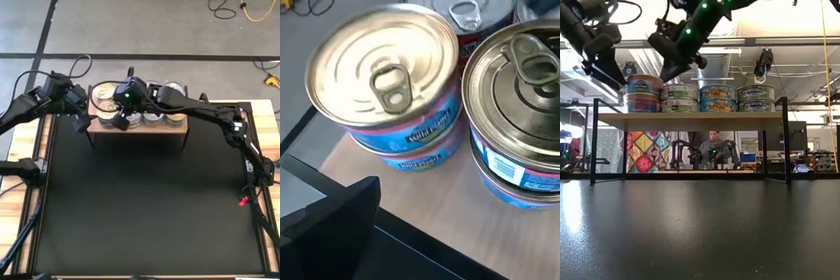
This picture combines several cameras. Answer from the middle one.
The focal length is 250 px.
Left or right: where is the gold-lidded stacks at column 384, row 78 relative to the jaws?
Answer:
left
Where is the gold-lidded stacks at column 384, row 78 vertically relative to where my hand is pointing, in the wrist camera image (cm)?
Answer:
up by 4.2
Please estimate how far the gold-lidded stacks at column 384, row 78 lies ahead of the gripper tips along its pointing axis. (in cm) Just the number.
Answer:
4.2
